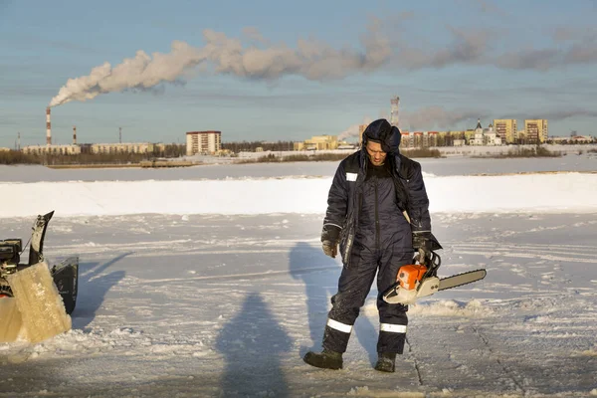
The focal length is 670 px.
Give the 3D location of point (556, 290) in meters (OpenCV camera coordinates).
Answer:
(2.66, 0.94, 6.87)

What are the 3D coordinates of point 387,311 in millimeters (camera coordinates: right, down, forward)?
(567, 720, 4254)

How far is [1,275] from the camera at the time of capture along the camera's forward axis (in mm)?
5273

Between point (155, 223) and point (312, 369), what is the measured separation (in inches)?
422

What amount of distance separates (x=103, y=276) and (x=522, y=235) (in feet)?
24.5

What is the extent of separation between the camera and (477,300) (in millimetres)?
6035

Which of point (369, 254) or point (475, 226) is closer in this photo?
point (369, 254)

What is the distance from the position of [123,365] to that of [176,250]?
6.03 m

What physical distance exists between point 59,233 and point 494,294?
353 inches

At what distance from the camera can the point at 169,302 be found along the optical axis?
6414 mm

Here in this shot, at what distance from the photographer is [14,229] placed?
13.5 metres

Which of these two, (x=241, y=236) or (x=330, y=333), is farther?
(x=241, y=236)

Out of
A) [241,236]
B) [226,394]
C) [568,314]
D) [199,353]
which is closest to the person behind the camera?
[226,394]

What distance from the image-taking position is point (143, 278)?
26.0 ft

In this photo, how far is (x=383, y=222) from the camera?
423 centimetres

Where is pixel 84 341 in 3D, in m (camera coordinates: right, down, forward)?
(-1.57, 1.05, 4.90)

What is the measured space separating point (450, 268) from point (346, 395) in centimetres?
512

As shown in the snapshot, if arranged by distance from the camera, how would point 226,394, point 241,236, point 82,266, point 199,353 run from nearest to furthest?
point 226,394
point 199,353
point 82,266
point 241,236

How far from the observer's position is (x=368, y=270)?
4281mm

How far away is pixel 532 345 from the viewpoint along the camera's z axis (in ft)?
15.6

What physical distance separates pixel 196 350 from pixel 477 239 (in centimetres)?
782

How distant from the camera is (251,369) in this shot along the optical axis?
4.30 m

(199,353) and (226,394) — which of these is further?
(199,353)
